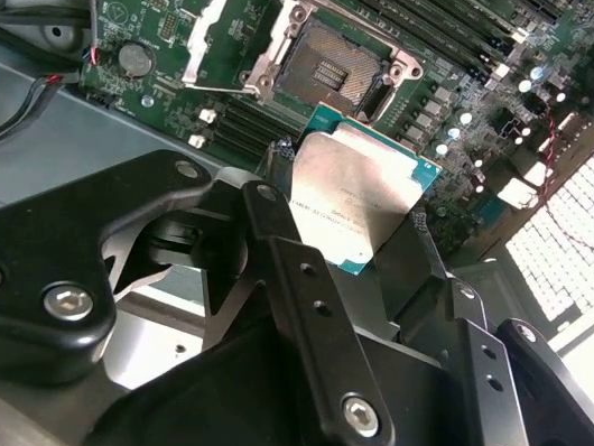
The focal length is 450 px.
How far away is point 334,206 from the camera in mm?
153

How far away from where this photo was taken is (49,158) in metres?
0.24

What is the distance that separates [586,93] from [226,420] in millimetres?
321

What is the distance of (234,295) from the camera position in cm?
10.3

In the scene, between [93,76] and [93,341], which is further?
[93,76]

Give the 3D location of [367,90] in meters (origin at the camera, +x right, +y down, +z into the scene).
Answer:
(0.046, -0.087, 0.288)

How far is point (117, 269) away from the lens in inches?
3.57

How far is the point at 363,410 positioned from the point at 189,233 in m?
0.06

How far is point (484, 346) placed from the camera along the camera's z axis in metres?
0.10

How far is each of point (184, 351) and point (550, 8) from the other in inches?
15.59

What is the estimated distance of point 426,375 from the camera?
0.09m

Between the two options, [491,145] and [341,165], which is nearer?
[341,165]

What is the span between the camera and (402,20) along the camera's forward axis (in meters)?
0.26

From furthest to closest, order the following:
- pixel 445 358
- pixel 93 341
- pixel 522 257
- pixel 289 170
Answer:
1. pixel 522 257
2. pixel 289 170
3. pixel 445 358
4. pixel 93 341

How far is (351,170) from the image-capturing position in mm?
144

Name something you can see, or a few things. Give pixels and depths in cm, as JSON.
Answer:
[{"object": "cpu cover", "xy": [228, 30], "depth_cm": 27.4}]

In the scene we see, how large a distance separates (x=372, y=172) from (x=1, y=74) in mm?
259

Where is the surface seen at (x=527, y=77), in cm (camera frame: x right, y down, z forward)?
(14.7, -9.3, 27.8)
